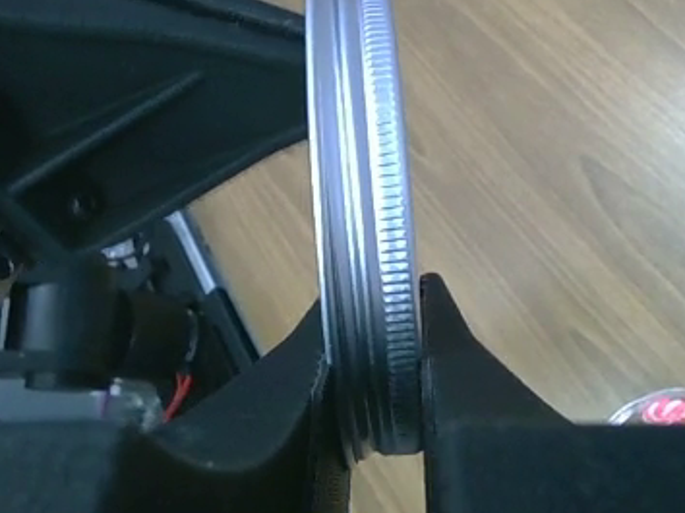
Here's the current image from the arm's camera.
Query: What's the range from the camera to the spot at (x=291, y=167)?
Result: It's roughly 550 millimetres from the lens.
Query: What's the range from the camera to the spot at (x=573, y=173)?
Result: It's roughly 410 millimetres from the lens.
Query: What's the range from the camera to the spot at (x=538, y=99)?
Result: It's roughly 431 millimetres from the lens.
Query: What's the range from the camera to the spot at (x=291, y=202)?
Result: It's roughly 544 millimetres from the lens.
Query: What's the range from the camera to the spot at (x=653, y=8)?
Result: It's roughly 394 millimetres from the lens.
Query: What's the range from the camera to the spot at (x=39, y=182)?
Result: It's roughly 170 millimetres from the lens.
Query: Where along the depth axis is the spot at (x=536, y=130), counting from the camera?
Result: About 429 millimetres from the camera.
